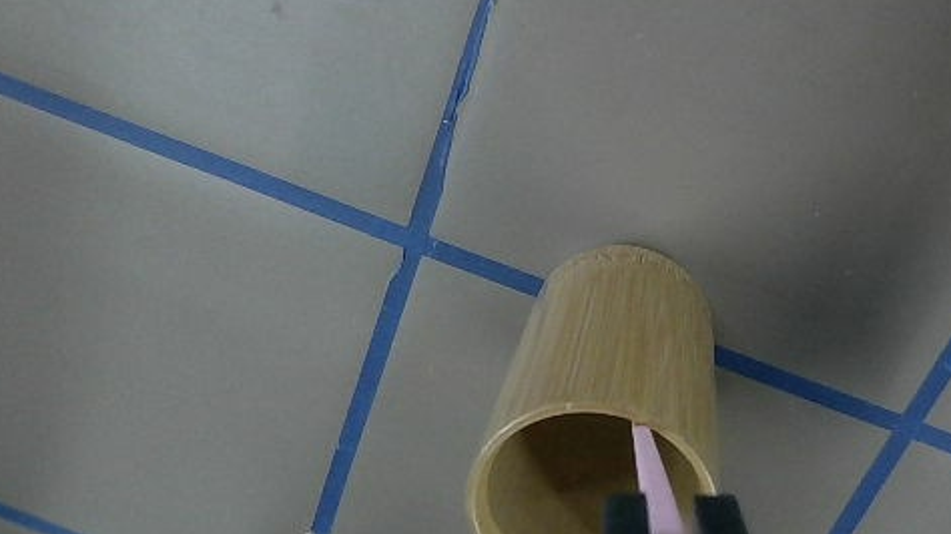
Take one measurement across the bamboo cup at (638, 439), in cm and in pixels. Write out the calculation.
True span ≈ 7.6 cm
Endpoints: (502, 388), (716, 469)
Span in pixels = √((716 - 502)² + (469 - 388)²) = 229 px
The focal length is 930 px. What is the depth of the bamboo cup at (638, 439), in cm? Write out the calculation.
Distance = focal length · true span / span in pixels = 930 · 7.6 / 229 = 30.9 cm
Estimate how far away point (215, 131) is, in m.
0.403
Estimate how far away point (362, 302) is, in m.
0.428
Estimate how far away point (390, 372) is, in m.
0.441
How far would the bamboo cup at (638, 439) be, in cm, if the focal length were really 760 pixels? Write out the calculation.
Distance = focal length · true span / span in pixels = 760 · 7.6 / 229 = 25.2 cm
